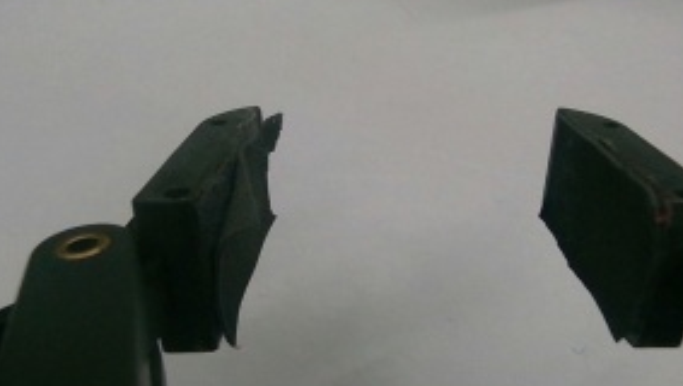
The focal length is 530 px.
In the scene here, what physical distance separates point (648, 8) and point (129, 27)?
267mm

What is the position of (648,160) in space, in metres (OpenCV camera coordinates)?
(0.051, -0.005, 0.083)

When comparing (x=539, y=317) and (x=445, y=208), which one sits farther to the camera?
(x=445, y=208)

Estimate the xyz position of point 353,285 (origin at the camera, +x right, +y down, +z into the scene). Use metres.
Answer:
(0.004, 0.027, 0.153)

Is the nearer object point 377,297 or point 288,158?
point 377,297

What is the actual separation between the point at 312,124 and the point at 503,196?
7.4cm

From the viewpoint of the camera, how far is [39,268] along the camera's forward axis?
2.82 inches

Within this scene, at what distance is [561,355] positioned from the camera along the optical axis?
0.471ft

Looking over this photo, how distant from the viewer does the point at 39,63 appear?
7.93 inches

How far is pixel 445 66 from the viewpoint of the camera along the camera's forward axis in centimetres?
22.5

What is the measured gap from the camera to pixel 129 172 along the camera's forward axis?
0.172 meters

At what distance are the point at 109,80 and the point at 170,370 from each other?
116 millimetres

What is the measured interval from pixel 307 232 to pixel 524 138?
0.314 feet

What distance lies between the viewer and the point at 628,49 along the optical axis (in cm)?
24.9

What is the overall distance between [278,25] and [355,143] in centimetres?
7.8

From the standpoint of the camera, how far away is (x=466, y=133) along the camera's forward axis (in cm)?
19.8

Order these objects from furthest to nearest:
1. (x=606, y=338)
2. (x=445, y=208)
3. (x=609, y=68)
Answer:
(x=609, y=68) > (x=445, y=208) > (x=606, y=338)

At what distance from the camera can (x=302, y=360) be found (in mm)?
138

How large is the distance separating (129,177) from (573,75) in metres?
0.188

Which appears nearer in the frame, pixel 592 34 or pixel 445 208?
pixel 445 208

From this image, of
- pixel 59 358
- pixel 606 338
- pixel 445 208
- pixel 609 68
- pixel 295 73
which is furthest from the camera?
pixel 609 68

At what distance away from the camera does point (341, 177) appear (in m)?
0.179

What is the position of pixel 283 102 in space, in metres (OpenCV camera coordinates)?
(-0.022, -0.034, 0.200)
